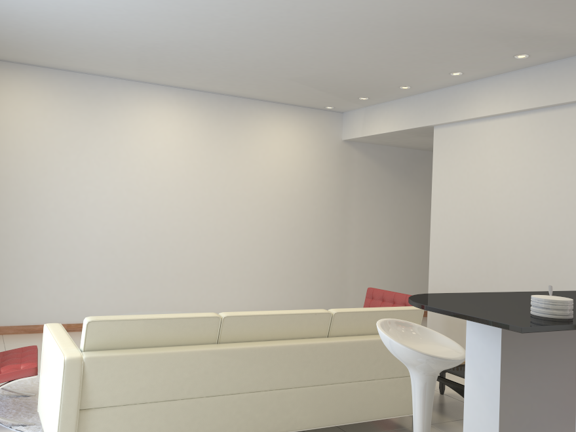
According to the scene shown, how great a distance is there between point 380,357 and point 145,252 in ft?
14.2

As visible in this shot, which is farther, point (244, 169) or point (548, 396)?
point (244, 169)

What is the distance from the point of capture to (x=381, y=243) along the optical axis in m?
9.34

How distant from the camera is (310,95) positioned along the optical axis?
781 cm

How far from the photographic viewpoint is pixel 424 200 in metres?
9.77

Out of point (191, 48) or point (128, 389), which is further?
point (191, 48)

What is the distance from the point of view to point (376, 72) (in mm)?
6448

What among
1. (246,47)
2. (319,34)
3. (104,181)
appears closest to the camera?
(319,34)

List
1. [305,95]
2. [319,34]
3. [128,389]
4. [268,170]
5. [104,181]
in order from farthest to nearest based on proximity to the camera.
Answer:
[268,170], [305,95], [104,181], [319,34], [128,389]

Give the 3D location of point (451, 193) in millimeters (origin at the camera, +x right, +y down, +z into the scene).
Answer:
(1958, -270, 7008)

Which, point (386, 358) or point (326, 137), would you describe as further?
point (326, 137)

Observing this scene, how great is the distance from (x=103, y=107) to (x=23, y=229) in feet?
5.78

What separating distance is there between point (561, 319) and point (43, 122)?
20.9 feet

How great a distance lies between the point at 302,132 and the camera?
28.2ft

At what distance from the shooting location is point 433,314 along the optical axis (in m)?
7.20

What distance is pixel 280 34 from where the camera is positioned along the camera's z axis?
524 cm

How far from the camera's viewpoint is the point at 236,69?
21.7 ft

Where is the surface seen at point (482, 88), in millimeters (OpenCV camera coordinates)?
(2191, -1440, 6512)

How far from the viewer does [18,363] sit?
418cm

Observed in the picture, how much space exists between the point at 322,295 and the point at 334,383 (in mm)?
4953

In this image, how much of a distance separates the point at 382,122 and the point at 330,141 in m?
1.03

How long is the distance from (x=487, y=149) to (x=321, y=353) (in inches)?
149

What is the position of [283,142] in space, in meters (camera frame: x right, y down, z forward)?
(-0.07, -1.08, 8.46)
